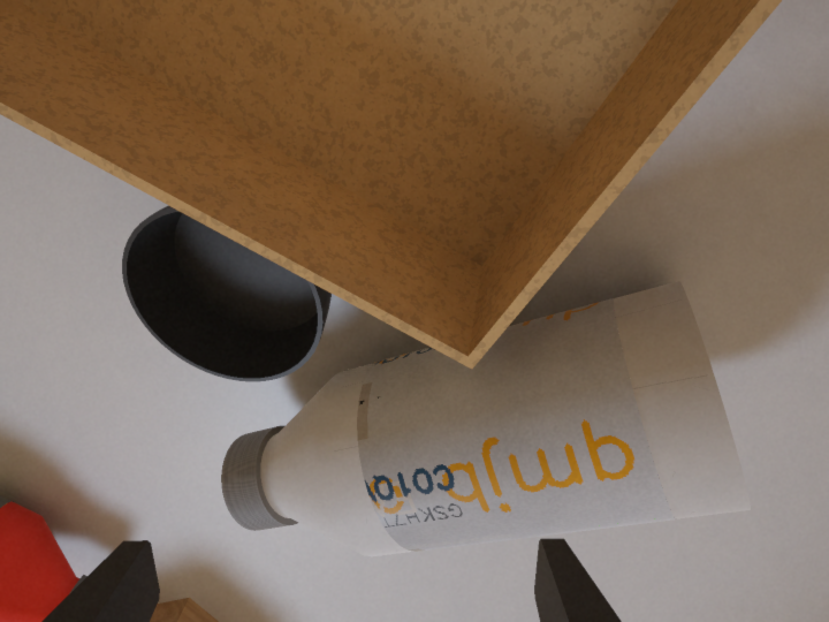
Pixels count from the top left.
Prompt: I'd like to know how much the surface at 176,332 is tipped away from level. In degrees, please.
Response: 83

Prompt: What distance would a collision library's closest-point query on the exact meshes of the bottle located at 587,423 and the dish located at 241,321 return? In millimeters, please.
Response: 9

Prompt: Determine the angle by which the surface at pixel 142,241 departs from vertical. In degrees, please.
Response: 6

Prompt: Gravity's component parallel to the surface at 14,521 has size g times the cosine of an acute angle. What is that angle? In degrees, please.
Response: 29

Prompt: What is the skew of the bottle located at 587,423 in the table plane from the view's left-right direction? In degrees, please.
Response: 25

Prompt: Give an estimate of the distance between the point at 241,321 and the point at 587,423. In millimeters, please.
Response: 107

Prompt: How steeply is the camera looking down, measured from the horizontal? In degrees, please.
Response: 54

